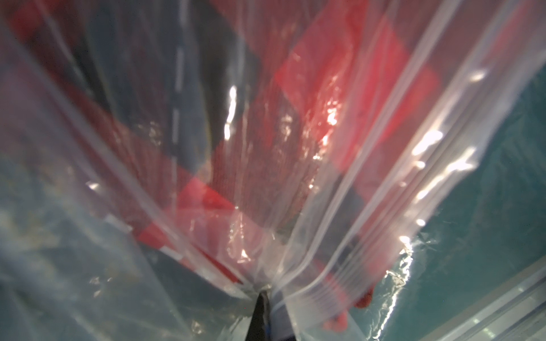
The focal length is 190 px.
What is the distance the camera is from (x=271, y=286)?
11.1cm

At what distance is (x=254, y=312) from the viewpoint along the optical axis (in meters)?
0.075

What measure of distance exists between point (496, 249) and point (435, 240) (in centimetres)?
5.6

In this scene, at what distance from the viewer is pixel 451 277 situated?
13.9cm

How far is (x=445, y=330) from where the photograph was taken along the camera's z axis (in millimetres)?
151

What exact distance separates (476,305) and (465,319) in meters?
0.014

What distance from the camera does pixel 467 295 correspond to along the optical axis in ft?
0.487

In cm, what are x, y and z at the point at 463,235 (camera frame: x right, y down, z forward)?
(13.2, 4.0, 13.1)

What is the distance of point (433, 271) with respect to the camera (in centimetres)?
13.4

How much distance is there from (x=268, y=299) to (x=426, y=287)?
5.06 inches

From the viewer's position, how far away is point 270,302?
0.262 ft

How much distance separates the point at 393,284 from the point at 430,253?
0.105ft

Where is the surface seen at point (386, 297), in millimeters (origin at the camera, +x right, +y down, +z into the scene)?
(81, 83, 135)

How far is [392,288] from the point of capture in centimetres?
13.4

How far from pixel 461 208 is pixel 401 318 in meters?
0.084

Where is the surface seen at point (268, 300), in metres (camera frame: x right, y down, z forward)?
(-0.001, 0.051, 0.081)

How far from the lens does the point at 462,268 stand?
0.140 metres
